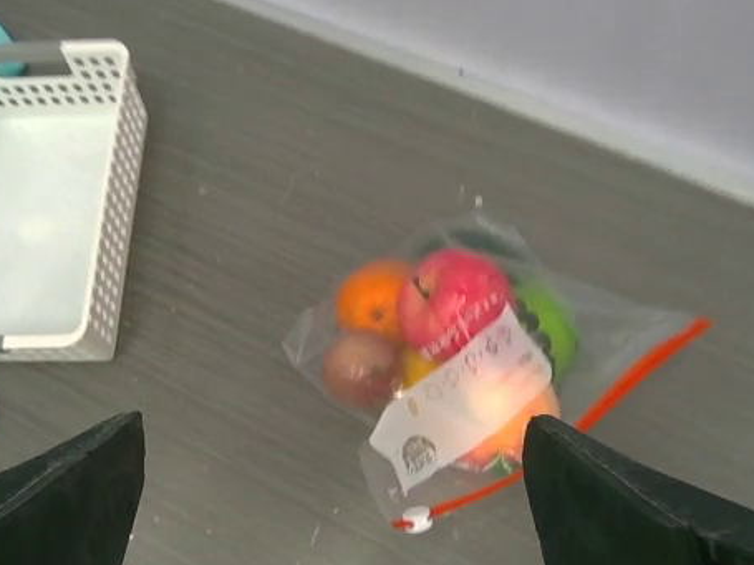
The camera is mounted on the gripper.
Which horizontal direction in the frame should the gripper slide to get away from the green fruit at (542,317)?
left
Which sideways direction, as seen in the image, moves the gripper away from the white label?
left
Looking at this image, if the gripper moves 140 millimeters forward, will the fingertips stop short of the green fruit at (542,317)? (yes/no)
yes
